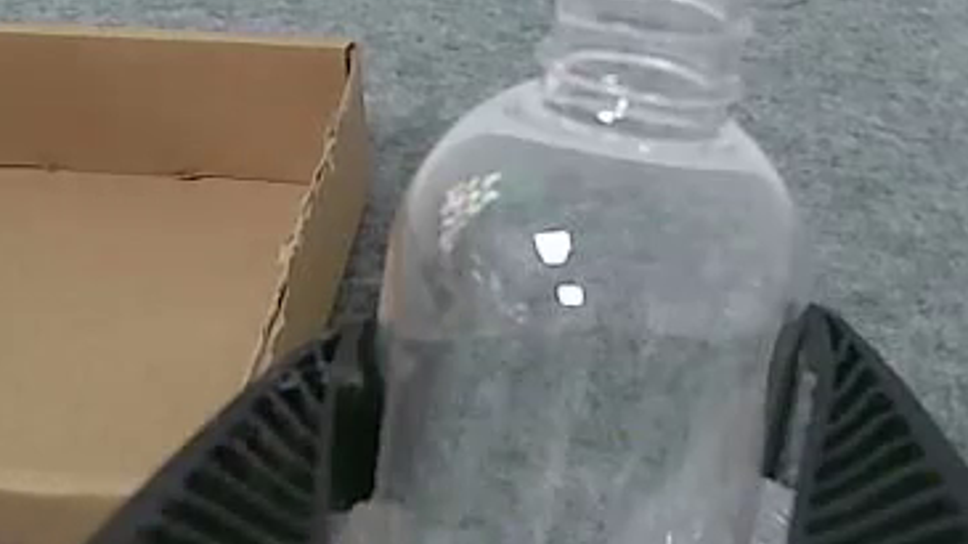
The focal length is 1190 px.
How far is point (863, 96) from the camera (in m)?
0.426
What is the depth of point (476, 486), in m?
0.125
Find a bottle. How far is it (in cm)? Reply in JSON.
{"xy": [582, 298], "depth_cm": 12.3}
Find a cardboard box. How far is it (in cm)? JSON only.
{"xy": [30, 245], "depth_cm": 35.2}
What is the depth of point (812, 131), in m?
0.409
